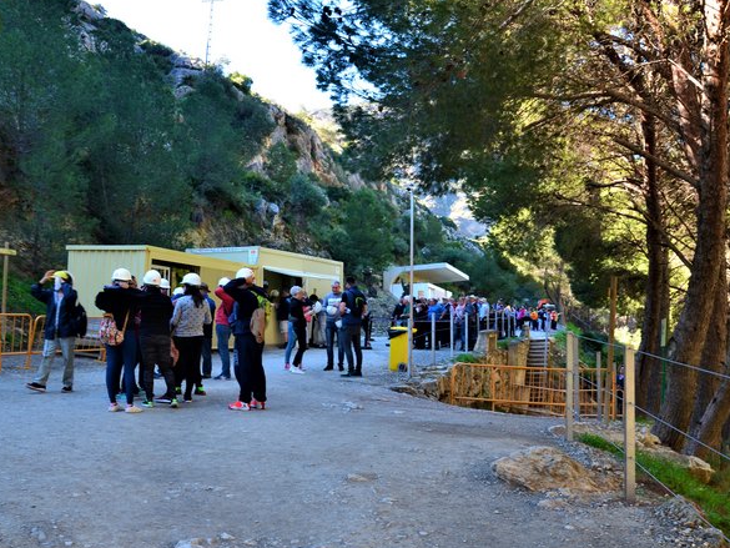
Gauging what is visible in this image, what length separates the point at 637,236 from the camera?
18.5m

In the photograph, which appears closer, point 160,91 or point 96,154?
point 96,154

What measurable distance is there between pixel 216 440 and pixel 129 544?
313 centimetres

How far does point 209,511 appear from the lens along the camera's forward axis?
17.4 ft

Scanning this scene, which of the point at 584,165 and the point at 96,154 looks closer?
the point at 584,165

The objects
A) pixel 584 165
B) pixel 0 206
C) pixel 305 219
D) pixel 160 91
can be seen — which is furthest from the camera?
pixel 305 219

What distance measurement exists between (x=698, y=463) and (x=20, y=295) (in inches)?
728

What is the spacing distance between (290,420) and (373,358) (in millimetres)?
11395

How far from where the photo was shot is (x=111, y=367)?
30.7 feet

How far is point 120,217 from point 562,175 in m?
16.2

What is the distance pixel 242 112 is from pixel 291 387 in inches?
1512

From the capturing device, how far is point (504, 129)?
11350 millimetres

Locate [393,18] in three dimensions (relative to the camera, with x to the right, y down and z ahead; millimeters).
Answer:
(405, -3547, 10496)

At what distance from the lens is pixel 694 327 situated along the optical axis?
415 inches

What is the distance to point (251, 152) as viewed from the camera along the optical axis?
1811 inches

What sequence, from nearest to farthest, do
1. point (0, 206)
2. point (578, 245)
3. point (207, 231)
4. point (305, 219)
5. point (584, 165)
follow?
1. point (584, 165)
2. point (578, 245)
3. point (0, 206)
4. point (207, 231)
5. point (305, 219)

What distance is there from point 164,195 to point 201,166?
10655mm

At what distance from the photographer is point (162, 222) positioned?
26849mm

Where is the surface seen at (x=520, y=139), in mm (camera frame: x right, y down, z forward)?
(2627, -2267, 12543)

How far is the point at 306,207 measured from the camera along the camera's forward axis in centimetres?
5090

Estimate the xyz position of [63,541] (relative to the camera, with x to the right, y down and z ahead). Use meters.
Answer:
(-1.82, 1.61, 4.61)

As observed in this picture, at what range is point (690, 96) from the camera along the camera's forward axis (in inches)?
439

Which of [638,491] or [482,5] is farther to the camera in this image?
[482,5]
